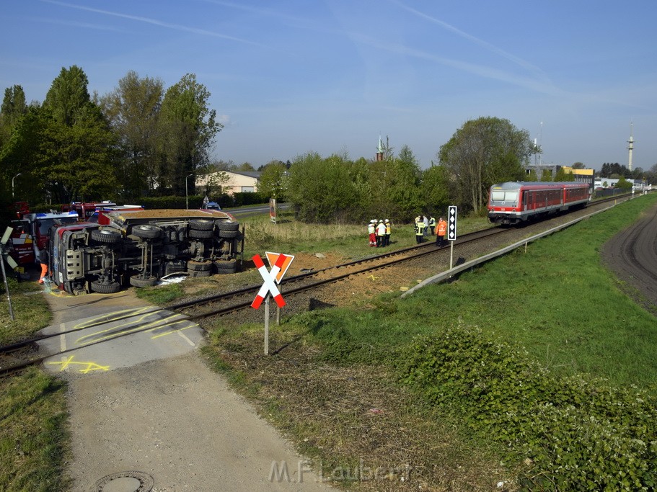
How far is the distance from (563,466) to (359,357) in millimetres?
4277

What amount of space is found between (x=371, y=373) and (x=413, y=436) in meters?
2.08

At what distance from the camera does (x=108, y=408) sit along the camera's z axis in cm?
688

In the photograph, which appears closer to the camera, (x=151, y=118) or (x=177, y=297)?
(x=177, y=297)

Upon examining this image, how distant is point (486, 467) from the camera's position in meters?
5.31

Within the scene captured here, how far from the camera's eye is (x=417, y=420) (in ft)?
20.8

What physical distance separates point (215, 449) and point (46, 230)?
16.4 meters

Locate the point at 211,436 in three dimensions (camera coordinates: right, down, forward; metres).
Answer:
(-1.37, 2.23, 6.05)

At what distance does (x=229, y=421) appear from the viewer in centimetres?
642

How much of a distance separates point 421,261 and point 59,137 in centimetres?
3152

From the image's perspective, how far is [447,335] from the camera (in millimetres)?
7539

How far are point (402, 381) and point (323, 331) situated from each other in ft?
8.94

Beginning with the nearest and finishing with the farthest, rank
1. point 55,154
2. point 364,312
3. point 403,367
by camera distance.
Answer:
point 403,367 < point 364,312 < point 55,154

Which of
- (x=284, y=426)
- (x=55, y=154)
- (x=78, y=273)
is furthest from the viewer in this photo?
(x=55, y=154)

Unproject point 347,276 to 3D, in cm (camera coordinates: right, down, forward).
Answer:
(63, 99, 1640)

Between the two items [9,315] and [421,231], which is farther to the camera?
[421,231]

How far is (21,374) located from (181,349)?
2.46 m

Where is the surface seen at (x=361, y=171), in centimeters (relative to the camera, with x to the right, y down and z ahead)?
(254, -571, 3905)

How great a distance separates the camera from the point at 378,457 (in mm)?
5516

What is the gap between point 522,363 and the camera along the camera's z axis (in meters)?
6.68

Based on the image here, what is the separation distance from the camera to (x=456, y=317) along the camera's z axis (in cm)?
1185

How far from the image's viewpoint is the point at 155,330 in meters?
10.5

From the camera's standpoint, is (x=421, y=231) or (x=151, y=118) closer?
(x=421, y=231)
